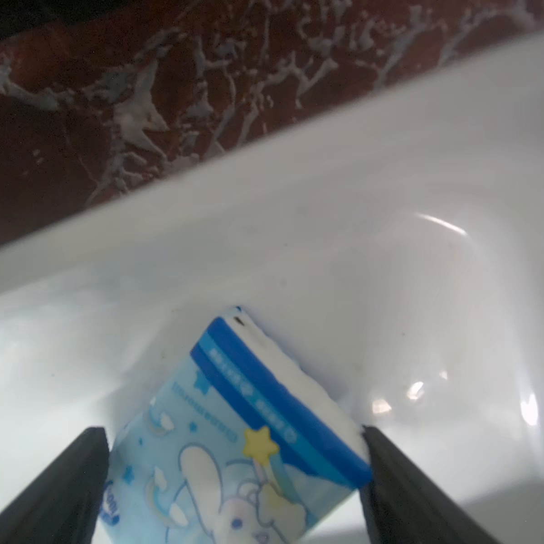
How far apart are the jaw tips and the light blue packet seen at (225, 447) in cm? Answer in JSON. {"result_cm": 1.4}
